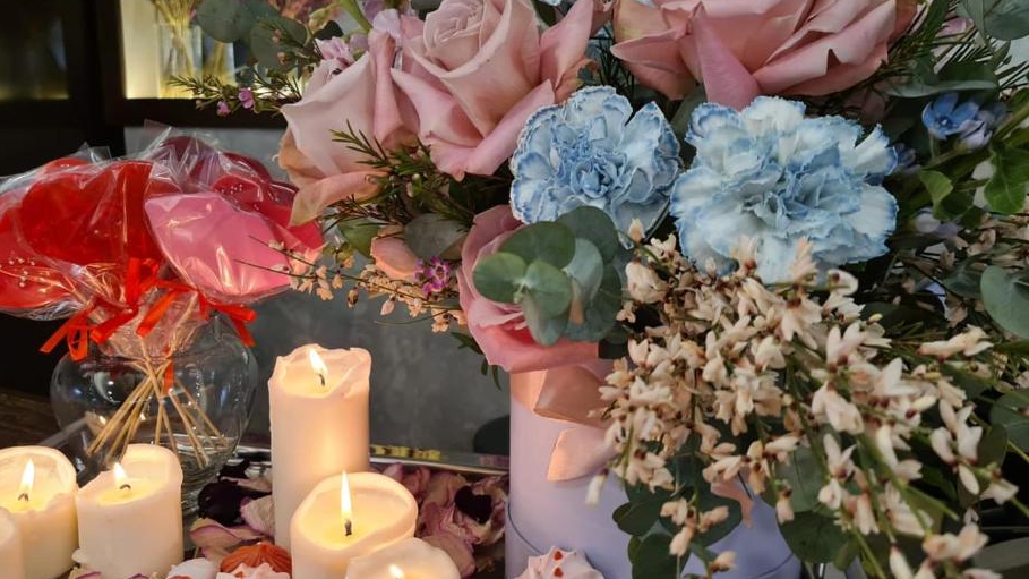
**Question:** Give me the width of the blue carnation @ (782,187), please. Answer in cm.
**Answer:** 7.7

**Question:** Looking at the glass vase @ (160,398), how wide is it (cm)?
**Answer:** 13.9

**Question:** is the white pillar candle @ (315,424) over 4.6 centimeters wide
**Answer:** yes

**Question:** Need to know the nearer one: the blue carnation @ (782,187) or the purple round flower box.
**Answer:** blue carnation

**Question:** Please, the length of the white pillar candle @ (315,424) (cm)?
**Answer:** 12.3

